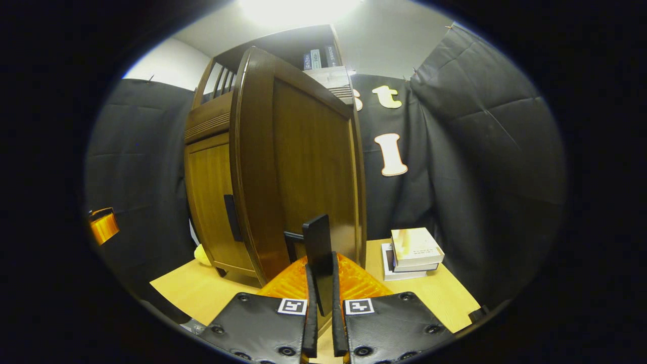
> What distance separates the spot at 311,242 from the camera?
10.7 cm
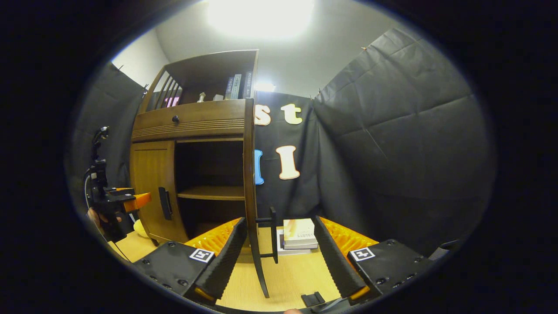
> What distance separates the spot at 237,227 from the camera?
12.2 cm
